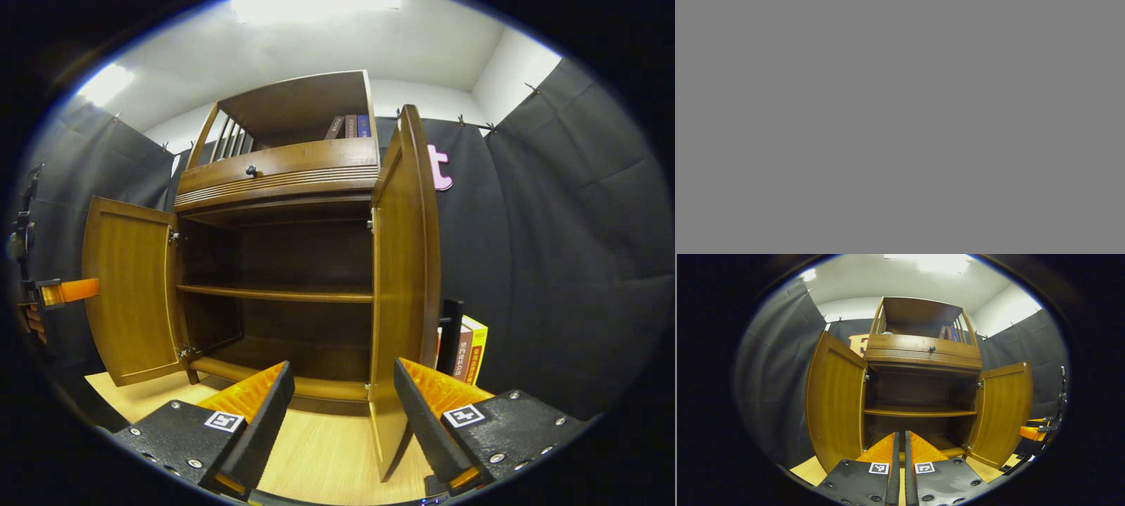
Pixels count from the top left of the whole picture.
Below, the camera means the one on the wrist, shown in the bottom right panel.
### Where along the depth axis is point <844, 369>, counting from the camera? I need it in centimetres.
25.8 cm

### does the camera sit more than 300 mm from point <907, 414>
yep

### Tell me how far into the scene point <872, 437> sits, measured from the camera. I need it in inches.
25.0 in

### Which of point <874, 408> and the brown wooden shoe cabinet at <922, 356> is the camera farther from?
point <874, 408>

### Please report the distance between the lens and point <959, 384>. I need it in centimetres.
67.4 cm

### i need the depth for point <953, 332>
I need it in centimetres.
67.0 cm

